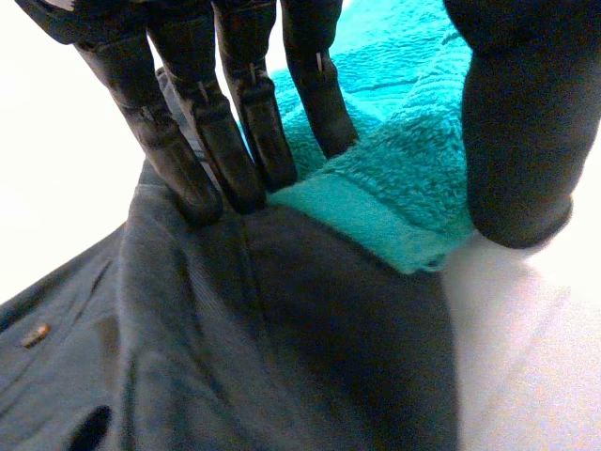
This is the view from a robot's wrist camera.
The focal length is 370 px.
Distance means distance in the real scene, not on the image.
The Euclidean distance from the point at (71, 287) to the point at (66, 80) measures 35 cm.
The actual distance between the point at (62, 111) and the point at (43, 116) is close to 2 cm.
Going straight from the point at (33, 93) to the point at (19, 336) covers 37 cm.
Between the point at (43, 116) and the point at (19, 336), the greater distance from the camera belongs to the point at (43, 116).
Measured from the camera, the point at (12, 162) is 46 cm away.
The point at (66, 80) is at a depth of 47 cm.
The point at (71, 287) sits 25 cm from the camera.
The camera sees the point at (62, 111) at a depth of 48 cm.
